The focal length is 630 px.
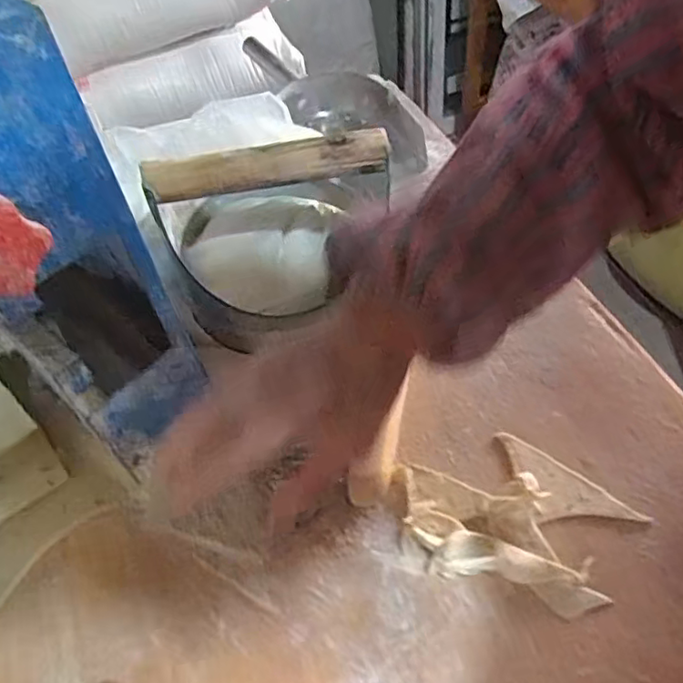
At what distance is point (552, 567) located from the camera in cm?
38.7

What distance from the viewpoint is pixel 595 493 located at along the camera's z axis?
1.375 feet

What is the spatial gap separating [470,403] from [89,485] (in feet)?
0.939

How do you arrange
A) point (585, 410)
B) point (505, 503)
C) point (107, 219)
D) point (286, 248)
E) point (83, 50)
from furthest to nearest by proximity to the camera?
point (83, 50), point (286, 248), point (585, 410), point (505, 503), point (107, 219)

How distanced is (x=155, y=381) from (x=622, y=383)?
335mm

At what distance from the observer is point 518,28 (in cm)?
159.7

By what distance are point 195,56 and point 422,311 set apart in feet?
2.895

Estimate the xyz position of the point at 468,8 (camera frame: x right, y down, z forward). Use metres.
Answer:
(0.393, -1.030, 1.945)

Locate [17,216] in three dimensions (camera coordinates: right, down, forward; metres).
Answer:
(-0.134, -0.052, 0.261)

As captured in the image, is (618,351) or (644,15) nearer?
(644,15)

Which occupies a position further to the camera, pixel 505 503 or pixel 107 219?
pixel 505 503

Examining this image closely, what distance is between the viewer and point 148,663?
1.247 ft

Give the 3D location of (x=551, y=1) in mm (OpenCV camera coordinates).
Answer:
(506, -820, 1514)

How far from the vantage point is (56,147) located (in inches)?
11.12

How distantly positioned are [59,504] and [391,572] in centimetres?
23.9

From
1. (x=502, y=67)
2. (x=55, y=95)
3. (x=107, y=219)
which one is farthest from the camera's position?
(x=502, y=67)

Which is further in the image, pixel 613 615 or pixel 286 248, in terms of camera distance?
pixel 286 248

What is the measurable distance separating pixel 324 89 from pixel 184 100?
437 mm

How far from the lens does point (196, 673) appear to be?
1.228 feet

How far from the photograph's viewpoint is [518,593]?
1.266 feet

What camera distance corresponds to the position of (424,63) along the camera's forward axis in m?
2.019

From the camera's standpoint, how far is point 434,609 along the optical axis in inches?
15.16

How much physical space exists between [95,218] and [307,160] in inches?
6.56
